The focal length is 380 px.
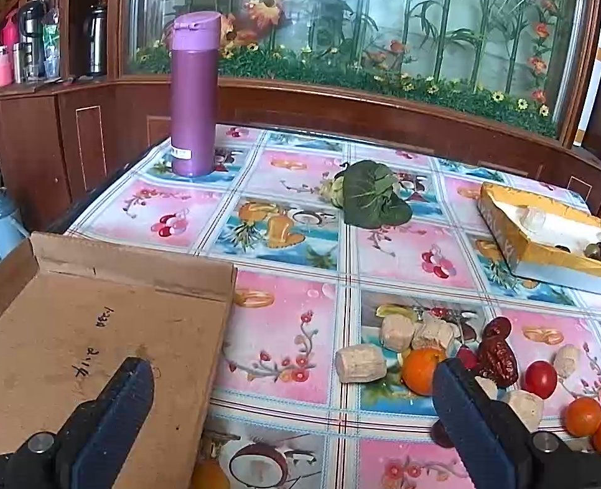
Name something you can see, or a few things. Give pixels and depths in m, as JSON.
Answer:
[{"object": "flat cardboard tray", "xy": [46, 352], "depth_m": 0.226}]

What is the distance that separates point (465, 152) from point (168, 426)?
1.37 meters

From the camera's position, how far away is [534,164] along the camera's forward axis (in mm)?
1288

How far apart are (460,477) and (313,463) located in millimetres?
95

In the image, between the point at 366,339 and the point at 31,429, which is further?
the point at 366,339

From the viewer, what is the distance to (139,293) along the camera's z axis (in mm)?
295

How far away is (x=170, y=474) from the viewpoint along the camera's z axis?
177mm

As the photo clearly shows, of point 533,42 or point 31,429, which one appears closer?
point 31,429

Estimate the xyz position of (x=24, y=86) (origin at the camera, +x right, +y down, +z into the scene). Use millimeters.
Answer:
(-1121, -656, 1165)

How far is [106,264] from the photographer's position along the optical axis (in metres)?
0.30

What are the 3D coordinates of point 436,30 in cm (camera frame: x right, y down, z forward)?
(49.4, -77.5, 117.0)

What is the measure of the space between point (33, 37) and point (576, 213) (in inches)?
77.48

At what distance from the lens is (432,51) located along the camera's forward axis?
121.3 cm

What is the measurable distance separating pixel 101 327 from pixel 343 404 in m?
0.18

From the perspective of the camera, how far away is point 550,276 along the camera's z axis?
37.6 centimetres

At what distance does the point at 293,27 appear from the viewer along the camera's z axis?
1.21m

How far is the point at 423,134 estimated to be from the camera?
128.3 cm

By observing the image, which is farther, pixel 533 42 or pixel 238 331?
pixel 533 42
